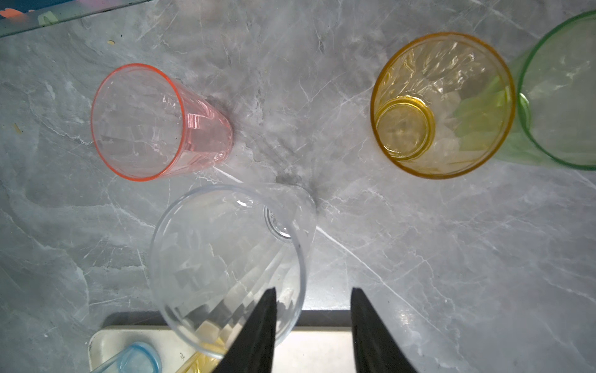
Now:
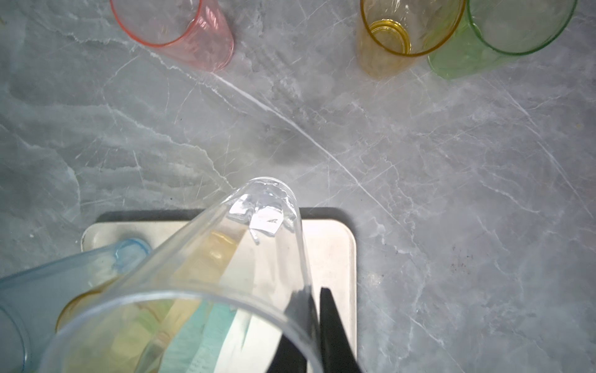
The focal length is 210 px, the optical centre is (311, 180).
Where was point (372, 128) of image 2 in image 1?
[395, 218]
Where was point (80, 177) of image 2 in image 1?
[88, 277]
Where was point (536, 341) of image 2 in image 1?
out of view
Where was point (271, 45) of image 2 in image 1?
[272, 132]
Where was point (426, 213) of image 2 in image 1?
[473, 318]
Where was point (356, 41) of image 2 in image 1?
[369, 120]
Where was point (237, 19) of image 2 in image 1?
[235, 109]
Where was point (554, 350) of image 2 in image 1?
out of view
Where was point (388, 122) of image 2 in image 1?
[415, 209]
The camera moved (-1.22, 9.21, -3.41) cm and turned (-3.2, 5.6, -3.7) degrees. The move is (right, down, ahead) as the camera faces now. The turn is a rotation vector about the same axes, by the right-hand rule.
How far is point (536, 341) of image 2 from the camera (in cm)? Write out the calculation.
In image 1: out of view, so can't triangulate
Estimated depth: about 28.4 cm
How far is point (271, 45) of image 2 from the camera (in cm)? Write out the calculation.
In image 1: (272, 132)
Lens distortion: small, but non-square pixels can throw off triangulation
Estimated depth: about 26.4 cm
